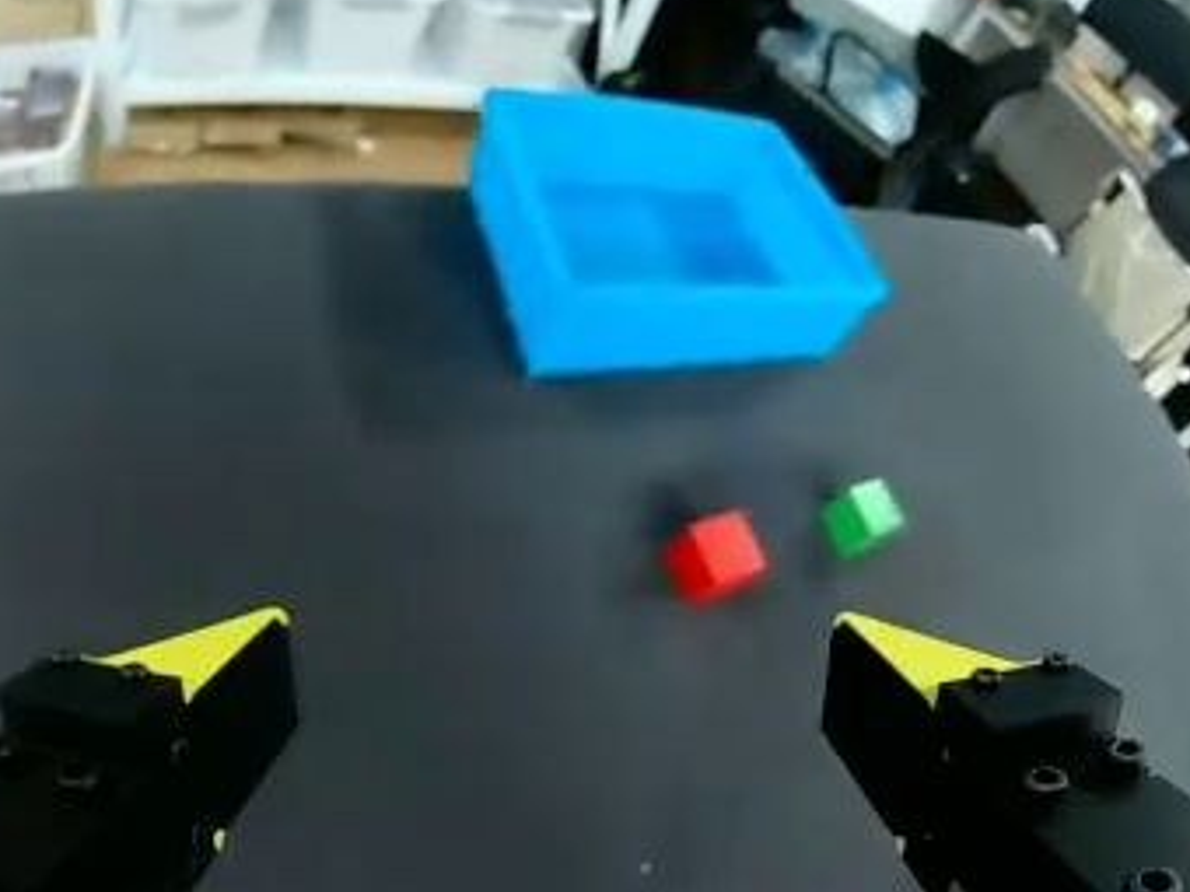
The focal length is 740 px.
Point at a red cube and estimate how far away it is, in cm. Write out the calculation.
Pixel: (719, 561)
Opposite edges: (673, 577), (754, 536)
Size in the image = √((754 - 673)² + (577 - 536)²) = 91 px
Physical size ≈ 4.3 cm
Depth = focal length · physical size / size in the image = 740 · 4.3 / 91 = 35.0 cm
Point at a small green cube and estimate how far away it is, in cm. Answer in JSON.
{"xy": [859, 519], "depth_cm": 36.8}
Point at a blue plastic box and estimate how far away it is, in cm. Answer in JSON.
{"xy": [663, 232], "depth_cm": 50.0}
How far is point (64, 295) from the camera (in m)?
0.311
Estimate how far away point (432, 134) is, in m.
1.659
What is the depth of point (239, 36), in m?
1.268
